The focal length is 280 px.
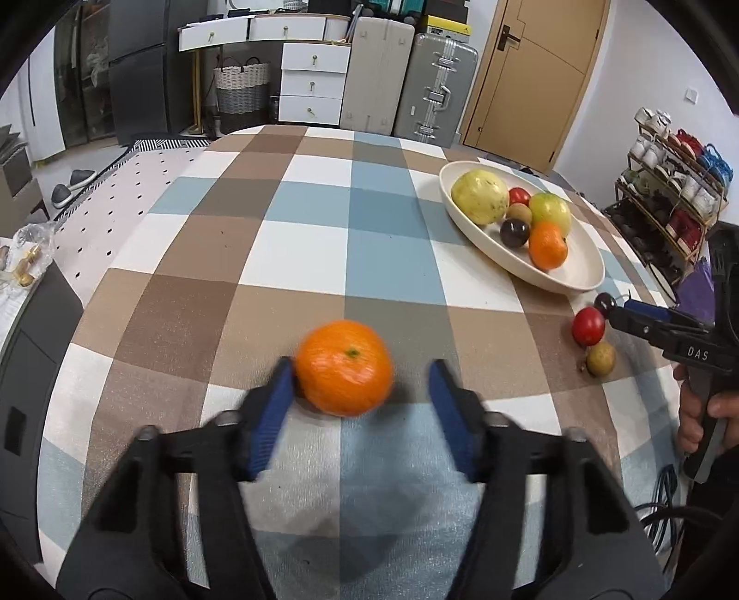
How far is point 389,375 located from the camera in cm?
12.6

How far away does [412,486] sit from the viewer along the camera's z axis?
0.122m

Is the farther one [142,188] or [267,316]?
[142,188]

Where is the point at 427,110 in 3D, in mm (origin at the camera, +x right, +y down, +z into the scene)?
(417, -1150, 1521)

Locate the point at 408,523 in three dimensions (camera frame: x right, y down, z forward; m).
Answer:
(0.023, 0.119, 0.107)

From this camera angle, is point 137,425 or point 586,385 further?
point 586,385

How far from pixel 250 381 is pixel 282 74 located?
6.358ft

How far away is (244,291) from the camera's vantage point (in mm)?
187

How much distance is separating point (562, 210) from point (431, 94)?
1.639 m

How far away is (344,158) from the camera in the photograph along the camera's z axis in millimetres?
350

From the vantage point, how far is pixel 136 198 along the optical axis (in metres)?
1.083

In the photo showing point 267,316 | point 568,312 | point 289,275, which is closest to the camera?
point 267,316

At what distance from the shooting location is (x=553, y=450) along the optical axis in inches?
2.41

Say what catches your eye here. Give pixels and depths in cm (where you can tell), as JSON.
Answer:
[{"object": "loose tangerine", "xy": [344, 366], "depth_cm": 11.6}, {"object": "shoe rack", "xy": [669, 184]}]

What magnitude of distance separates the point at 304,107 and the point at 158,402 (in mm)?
1950

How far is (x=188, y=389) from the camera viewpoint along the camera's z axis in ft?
0.439

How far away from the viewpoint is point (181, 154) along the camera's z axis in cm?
143.4
